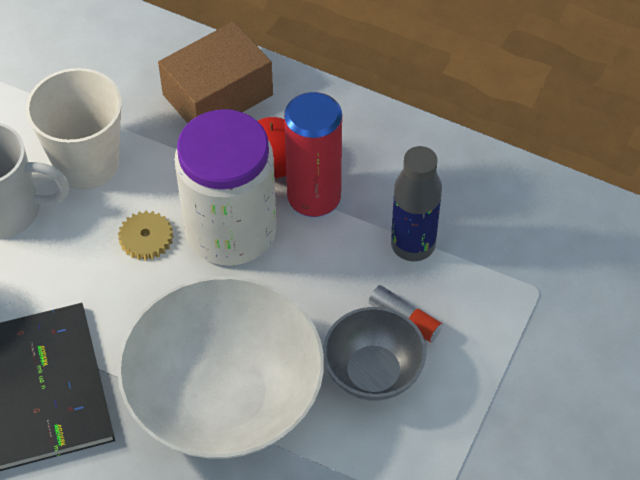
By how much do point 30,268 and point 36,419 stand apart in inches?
6.65

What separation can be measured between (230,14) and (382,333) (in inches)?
62.04

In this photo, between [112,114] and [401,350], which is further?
[112,114]

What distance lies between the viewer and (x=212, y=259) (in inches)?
54.55

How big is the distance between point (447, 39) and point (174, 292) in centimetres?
156.3

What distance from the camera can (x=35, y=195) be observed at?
1.410 m

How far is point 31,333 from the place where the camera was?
1.342 m

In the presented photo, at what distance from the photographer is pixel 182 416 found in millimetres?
1300

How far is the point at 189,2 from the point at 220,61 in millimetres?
1394

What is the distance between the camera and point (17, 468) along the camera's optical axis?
1.280 meters

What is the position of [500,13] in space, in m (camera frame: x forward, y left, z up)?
(2.807, -0.348, 0.436)

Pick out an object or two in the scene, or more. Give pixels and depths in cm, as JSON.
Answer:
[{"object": "jar", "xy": [226, 187], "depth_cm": 129.1}, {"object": "gear", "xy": [142, 227], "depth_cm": 141.0}]

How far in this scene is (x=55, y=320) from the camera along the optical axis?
1349mm

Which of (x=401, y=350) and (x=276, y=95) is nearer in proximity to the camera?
(x=401, y=350)

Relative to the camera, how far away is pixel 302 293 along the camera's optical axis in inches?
54.26

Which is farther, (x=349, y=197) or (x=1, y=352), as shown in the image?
(x=349, y=197)

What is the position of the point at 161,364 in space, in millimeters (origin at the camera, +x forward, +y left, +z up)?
(1318, 143, -113)

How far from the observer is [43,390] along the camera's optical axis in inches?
51.52
